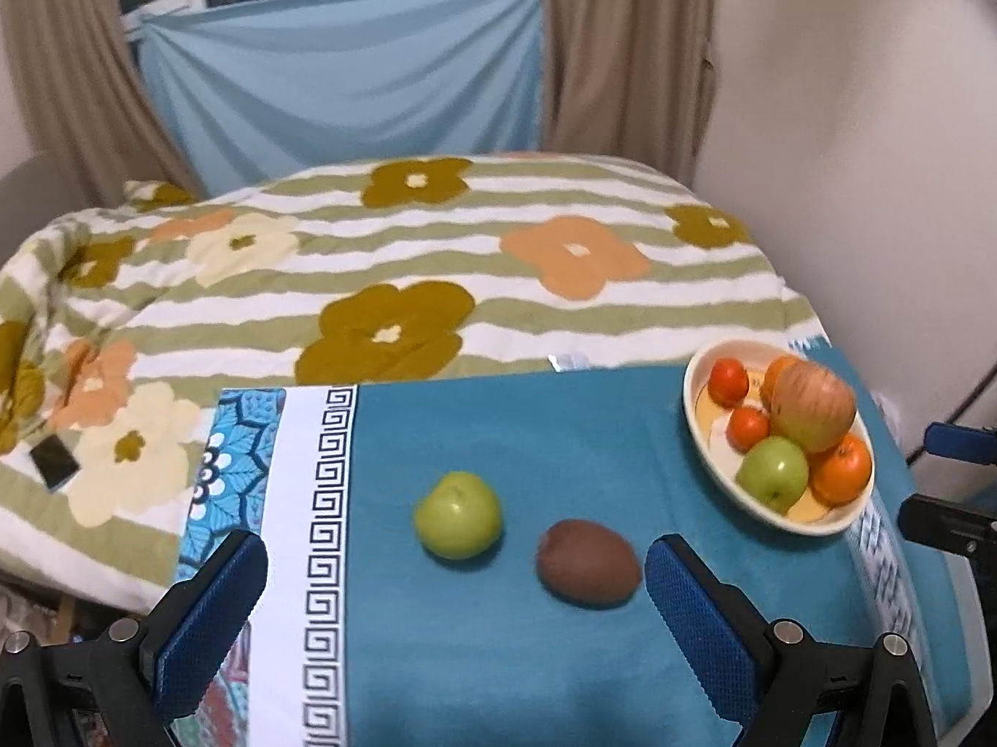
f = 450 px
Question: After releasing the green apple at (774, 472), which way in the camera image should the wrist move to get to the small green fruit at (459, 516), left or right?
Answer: left

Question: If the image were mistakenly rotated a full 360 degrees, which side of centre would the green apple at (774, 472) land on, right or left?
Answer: right

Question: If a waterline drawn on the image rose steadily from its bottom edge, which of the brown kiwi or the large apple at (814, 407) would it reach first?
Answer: the brown kiwi

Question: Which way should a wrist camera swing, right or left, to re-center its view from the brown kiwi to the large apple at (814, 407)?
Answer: right

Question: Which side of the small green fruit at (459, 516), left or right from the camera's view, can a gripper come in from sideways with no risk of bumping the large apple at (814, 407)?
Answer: left

